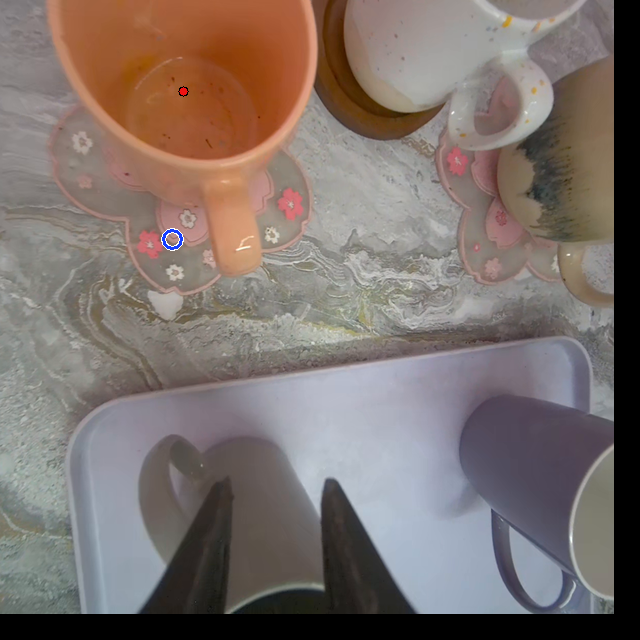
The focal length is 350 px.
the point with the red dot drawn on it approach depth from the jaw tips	167 mm
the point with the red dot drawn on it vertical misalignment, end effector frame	up: 100 mm
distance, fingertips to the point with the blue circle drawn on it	158 mm
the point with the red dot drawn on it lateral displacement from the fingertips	left: 51 mm
